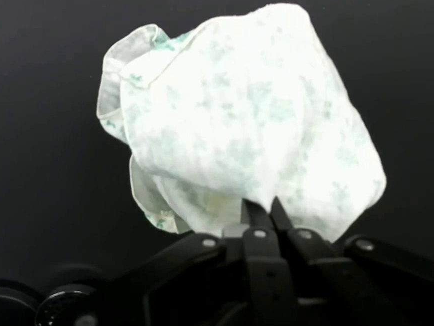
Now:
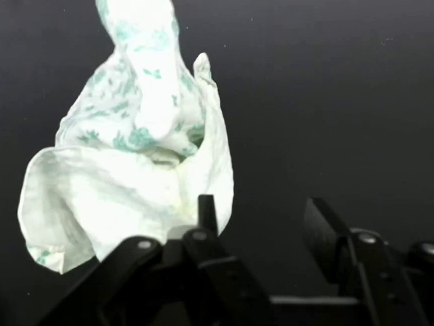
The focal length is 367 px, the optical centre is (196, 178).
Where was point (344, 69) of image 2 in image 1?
[412, 72]
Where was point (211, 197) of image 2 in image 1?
moved
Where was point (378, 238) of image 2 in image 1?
on the gripper
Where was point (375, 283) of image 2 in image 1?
on the gripper
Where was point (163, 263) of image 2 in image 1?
on the gripper
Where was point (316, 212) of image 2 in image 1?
on the gripper
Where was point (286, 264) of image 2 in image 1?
hidden
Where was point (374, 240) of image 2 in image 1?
on the gripper
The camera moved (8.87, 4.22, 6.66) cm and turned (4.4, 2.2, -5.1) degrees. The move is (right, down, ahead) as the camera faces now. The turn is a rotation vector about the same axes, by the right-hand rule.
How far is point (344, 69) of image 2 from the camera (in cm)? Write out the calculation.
In image 1: (412, 72)
Lens distortion: small
Corrected for the turn = (412, 72) rotated by (-4.4, -2.2, 5.1) degrees = (397, 122)
Shift in x = 397 - 344 = 53 px
Pixels from centre = 397 - 196 = 201 px
Depth = (focal length · move right - pixels from centre · move ahead) / shift = (367 · 8.87 - 201 · 6.66) / 53 = (3255.29 - 1338.66) / 53 = 1916.63 / 53 = 36.2 cm
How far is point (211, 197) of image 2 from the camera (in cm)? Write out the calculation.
In image 1: it moved, so can't triangulate
Depth ≈ 16.1 cm
